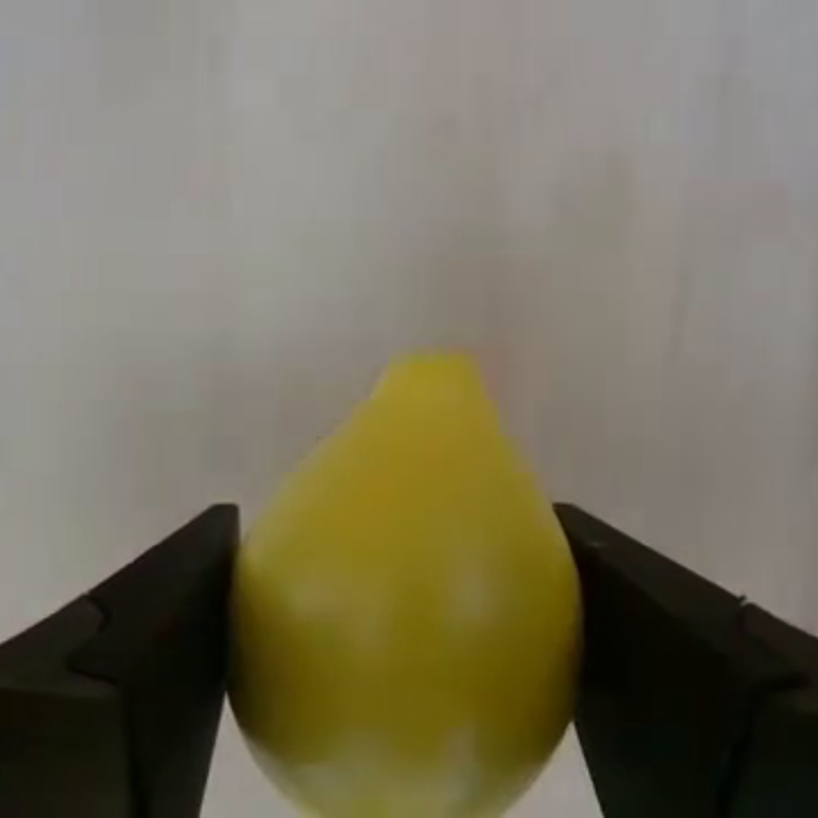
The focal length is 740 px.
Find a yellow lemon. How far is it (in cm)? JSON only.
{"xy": [403, 601], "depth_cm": 7.4}
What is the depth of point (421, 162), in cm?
12.0
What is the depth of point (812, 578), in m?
0.12
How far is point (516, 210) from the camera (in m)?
0.12
